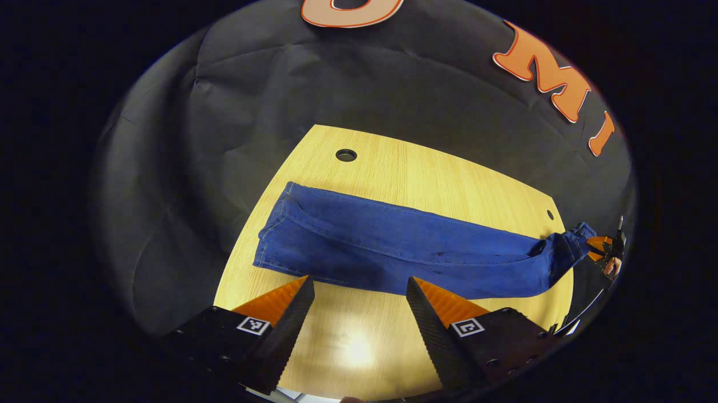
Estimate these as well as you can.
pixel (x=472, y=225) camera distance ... 348 millimetres
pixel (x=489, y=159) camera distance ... 488 millimetres
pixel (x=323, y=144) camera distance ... 477 millimetres
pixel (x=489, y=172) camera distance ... 519 millimetres
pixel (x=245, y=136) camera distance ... 494 millimetres
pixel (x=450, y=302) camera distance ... 94 millimetres
